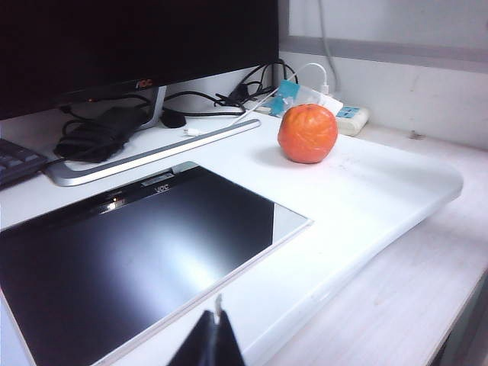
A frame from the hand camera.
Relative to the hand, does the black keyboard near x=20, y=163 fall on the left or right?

left

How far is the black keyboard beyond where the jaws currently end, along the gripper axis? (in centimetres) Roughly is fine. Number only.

30

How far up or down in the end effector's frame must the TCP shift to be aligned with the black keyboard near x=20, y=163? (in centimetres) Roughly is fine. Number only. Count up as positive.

-10

